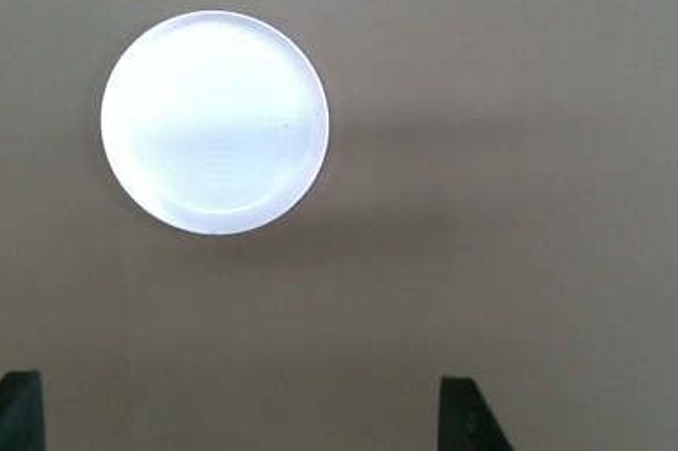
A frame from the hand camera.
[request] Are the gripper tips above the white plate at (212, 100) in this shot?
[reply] No.
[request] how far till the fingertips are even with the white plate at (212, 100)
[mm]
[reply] 410 mm or so.
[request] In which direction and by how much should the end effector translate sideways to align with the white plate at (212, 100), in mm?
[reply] Approximately 52 mm to the left.
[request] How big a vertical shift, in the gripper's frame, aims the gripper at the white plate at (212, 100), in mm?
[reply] I'd say 51 mm up.
